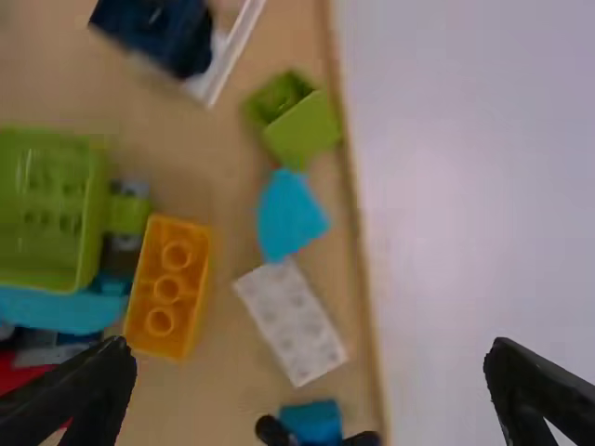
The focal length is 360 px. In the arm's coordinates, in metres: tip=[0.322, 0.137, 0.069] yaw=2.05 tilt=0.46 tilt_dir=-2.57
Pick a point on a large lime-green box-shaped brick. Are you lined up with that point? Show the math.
Large lime-green box-shaped brick: pixel (46, 214)
Where the gripper would land: (315, 293)
Error right in the image ≈ -0.114 m
Error up in the image ≈ 0.041 m
Image right, in the arm's axes = (cos(yaw), sin(yaw)) = (cos(2.05), sin(2.05)) = (-0.461, 0.887)
Image up, in the arm's axes = (-sin(yaw), cos(yaw)) = (-0.887, -0.461)
Move = error right · image right + error up · image up = -0.114 · (-0.461, 0.887) + 0.041 · (-0.887, -0.461) = (0.016, -0.120) m
New position = tip + move = (0.322, 0.137) + (0.016, -0.120) = (0.338, 0.017) m
Length of the move = √(0.016² + (-0.120)²) = 0.121 m
Lined up (within 0.02 m)? 0.121 ≥ 0.02, so no
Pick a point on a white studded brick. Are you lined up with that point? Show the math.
White studded brick: pixel (290, 321)
Where the gripper would land: (315, 293)
Error right in the image ≈ -0.013 m
Error up in the image ≈ -0.014 m
Image right, in the arm's axes = (cos(yaw), sin(yaw)) = (cos(2.05), sin(2.05)) = (-0.461, 0.887)
Image up, in the arm's axes = (-sin(yaw), cos(yaw)) = (-0.887, -0.461)
Move = error right · image right + error up · image up = -0.013 · (-0.461, 0.887) + (-0.014) · (-0.887, -0.461) = (0.018, -0.005) m
New position = tip + move = (0.322, 0.137) + (0.018, -0.005) = (0.340, 0.132) m
Length of the move = √(0.018² + (-0.005)²) = 0.019 m
Lined up (within 0.02 m)? 0.019 < 0.02, so yes
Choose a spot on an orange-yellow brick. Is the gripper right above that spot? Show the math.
Orange-yellow brick: pixel (168, 287)
Where the gripper would land: (315, 293)
Error right in the image ≈ -0.067 m
Error up in the image ≈ 0.007 m
Image right, in the arm's axes = (cos(yaw), sin(yaw)) = (cos(2.05), sin(2.05)) = (-0.461, 0.887)
Image up, in the arm's axes = (-sin(yaw), cos(yaw)) = (-0.887, -0.461)
Move = error right · image right + error up · image up = -0.067 · (-0.461, 0.887) + 0.007 · (-0.887, -0.461) = (0.025, -0.063) m
New position = tip + move = (0.322, 0.137) + (0.025, -0.063) = (0.347, 0.074) m
Length of the move = √(0.025² + (-0.063)²) = 0.068 m
Lined up (within 0.02 m)? 0.068 ≥ 0.02, so no
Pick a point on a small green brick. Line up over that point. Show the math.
Small green brick: pixel (302, 130)
Where the gripper would land: (315, 293)
Error right in the image ≈ -0.005 m
Error up in the image ≈ 0.079 m
Image right, in the arm's axes = (cos(yaw), sin(yaw)) = (cos(2.05), sin(2.05)) = (-0.461, 0.887)
Image up, in the arm's axes = (-sin(yaw), cos(yaw)) = (-0.887, -0.461)
Move = error right · image right + error up · image up = -0.005 · (-0.461, 0.887) + 0.079 · (-0.887, -0.461) = (-0.068, -0.041) m
New position = tip + move = (0.322, 0.137) + (-0.068, -0.041) = (0.254, 0.096) m
Length of the move = √((-0.068)² + (-0.041)²) = 0.079 m
Lined up before the move (within 0.02 m)? 0.079 ≥ 0.02, so no
